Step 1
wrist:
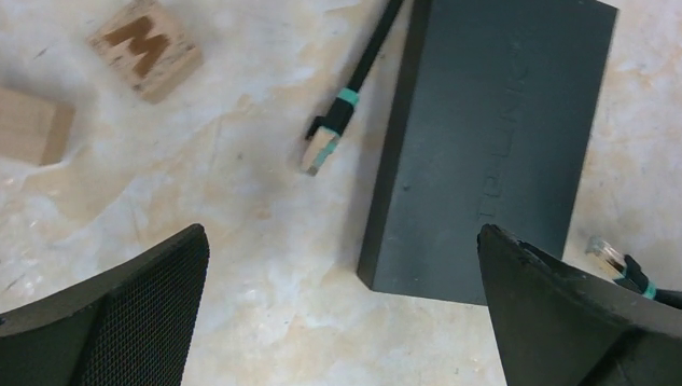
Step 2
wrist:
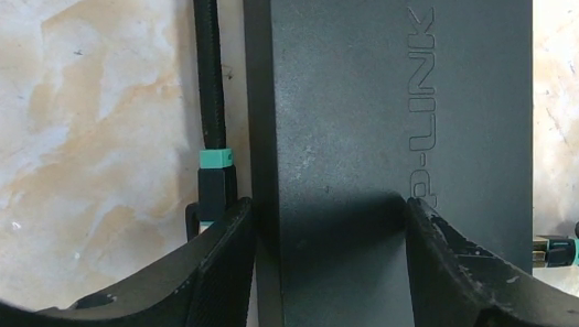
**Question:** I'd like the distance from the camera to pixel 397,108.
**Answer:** 14.3 centimeters.

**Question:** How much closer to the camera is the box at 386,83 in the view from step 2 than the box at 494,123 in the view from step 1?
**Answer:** 7.6 centimeters.

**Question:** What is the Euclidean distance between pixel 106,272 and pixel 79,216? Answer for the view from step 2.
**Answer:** 1.8 centimeters.

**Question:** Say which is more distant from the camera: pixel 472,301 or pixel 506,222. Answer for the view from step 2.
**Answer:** Pixel 506,222.

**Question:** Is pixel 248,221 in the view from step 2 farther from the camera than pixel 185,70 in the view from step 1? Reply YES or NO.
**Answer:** NO.

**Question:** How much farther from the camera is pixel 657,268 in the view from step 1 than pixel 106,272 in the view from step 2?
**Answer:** 14.2 centimeters.

